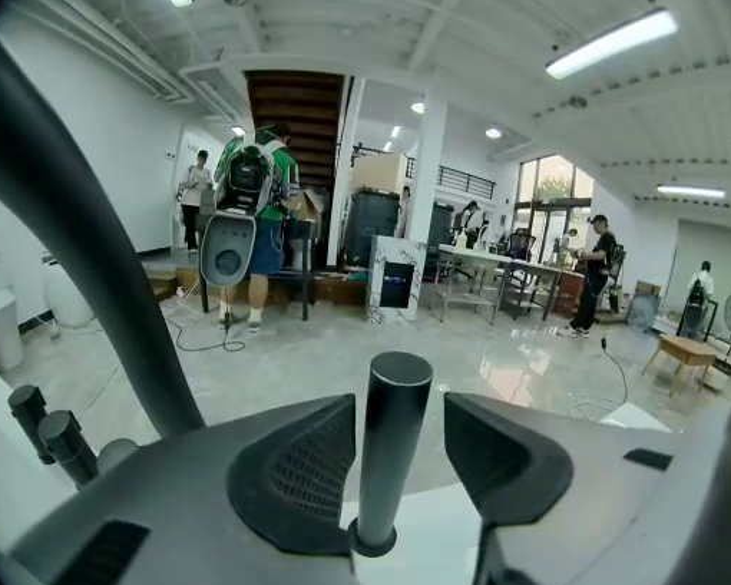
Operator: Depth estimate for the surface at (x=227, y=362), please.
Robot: 1.23 metres
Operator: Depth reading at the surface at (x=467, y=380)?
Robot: 1.25 metres
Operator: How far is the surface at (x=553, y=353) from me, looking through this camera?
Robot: 1.60 metres
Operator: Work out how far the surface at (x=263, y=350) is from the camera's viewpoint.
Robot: 1.41 metres
